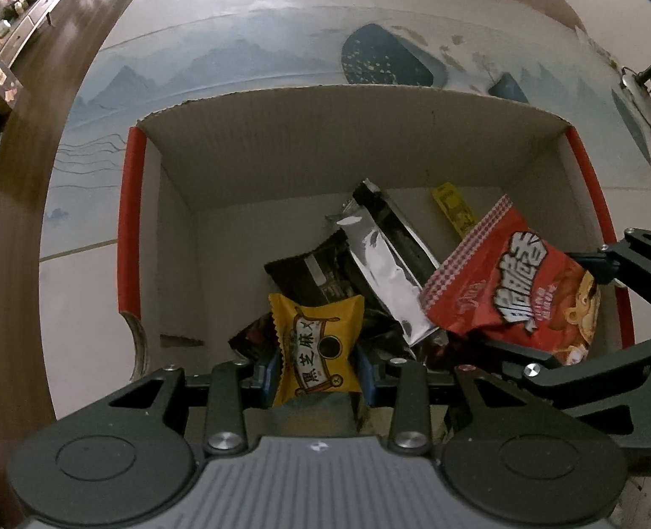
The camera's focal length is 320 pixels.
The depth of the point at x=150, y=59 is 26.6cm.
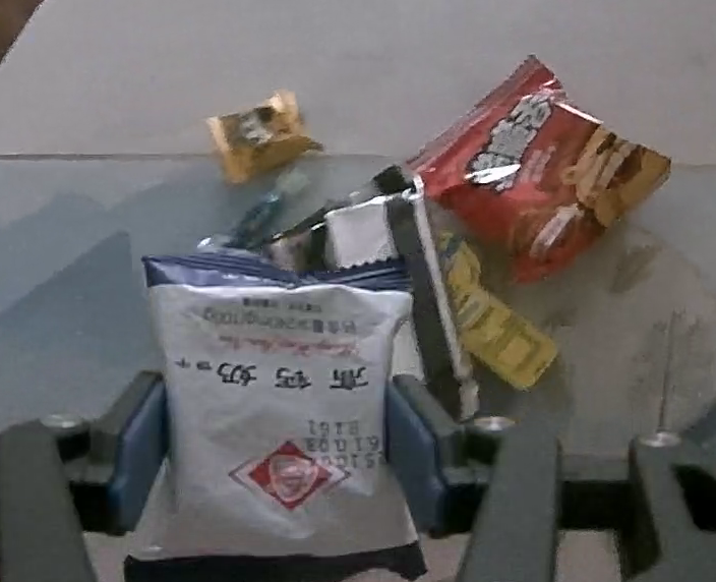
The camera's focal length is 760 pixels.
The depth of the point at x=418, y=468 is 11.5cm.
